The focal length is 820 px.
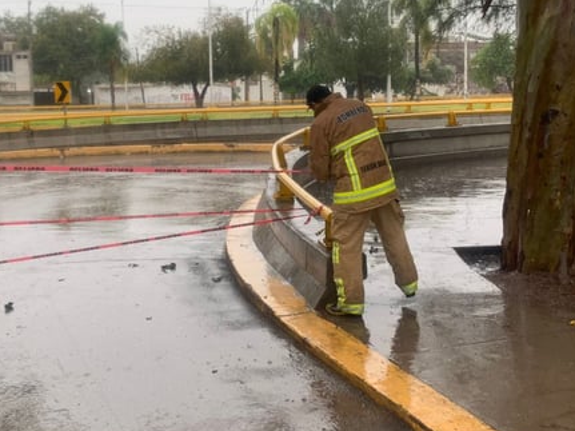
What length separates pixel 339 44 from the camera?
40791mm

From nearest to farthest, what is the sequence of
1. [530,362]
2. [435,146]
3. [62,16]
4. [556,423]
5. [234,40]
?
1. [556,423]
2. [530,362]
3. [435,146]
4. [234,40]
5. [62,16]

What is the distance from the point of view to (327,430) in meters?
4.00

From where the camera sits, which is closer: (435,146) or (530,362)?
(530,362)

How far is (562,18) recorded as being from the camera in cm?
598

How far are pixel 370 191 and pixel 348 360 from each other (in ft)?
4.21

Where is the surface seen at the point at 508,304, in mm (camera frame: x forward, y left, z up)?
(5755, -1511, -605)

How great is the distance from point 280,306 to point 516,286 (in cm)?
177

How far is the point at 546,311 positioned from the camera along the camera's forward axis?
220 inches

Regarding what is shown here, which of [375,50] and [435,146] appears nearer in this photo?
[435,146]

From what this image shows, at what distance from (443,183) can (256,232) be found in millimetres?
6046

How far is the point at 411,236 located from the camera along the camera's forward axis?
28.0 feet

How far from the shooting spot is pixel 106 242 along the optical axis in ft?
29.3

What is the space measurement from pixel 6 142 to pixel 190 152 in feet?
16.3

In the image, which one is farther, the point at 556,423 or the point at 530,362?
the point at 530,362

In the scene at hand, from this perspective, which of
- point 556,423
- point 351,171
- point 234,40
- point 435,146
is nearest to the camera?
point 556,423

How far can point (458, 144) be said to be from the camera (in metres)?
18.4

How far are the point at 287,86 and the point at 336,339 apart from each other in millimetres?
59078

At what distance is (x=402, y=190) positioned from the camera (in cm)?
1284

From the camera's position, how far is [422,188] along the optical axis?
1292 cm

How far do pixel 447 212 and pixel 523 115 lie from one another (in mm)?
4107

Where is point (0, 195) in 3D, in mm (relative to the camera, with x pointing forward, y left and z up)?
(13012, 4666, 324)

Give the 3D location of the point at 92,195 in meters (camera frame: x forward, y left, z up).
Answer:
(12.83, 3.10, 0.32)
